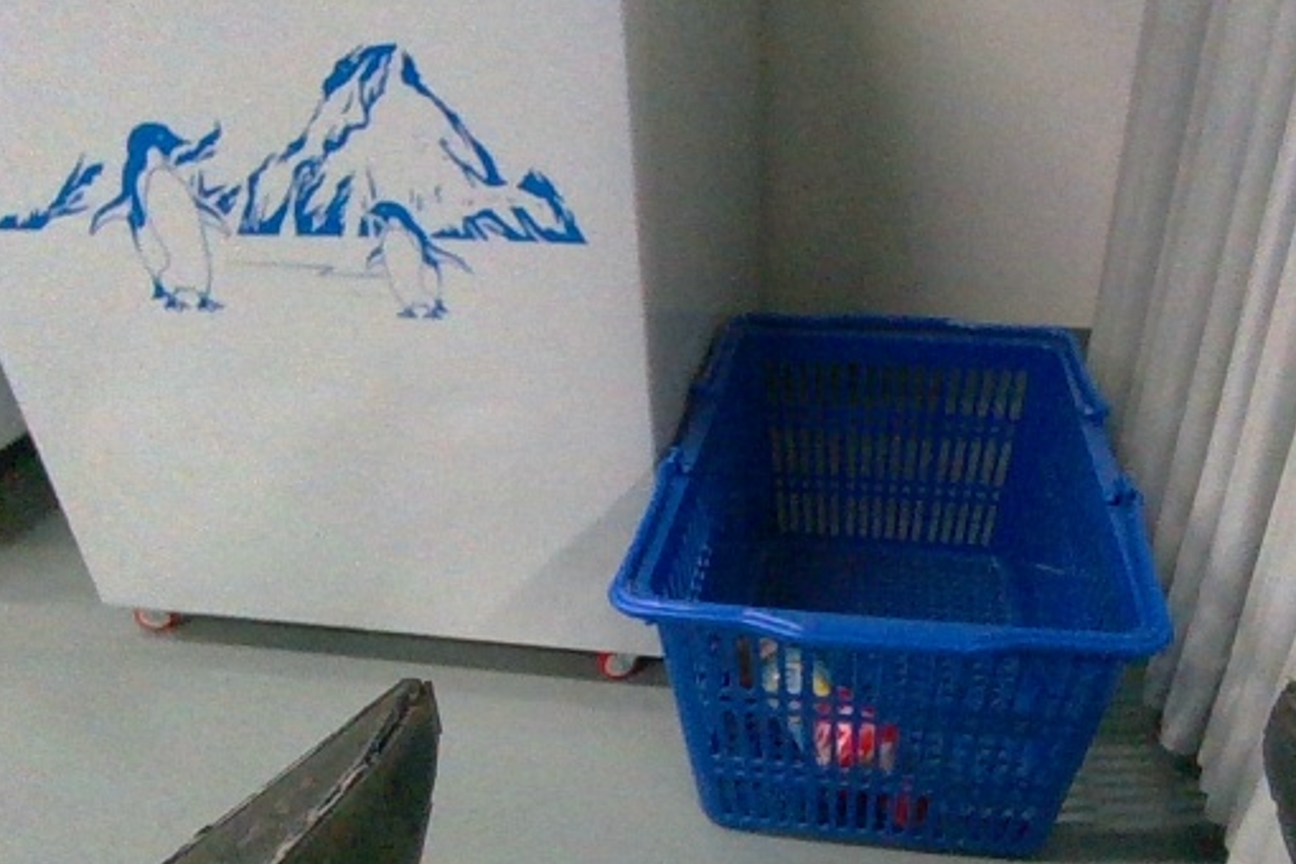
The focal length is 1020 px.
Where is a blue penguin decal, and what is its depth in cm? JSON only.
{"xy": [163, 212], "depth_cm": 67.9}
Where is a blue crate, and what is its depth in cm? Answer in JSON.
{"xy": [870, 669], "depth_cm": 65.6}
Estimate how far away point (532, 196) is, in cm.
65.1
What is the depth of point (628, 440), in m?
0.750
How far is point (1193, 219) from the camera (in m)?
0.761
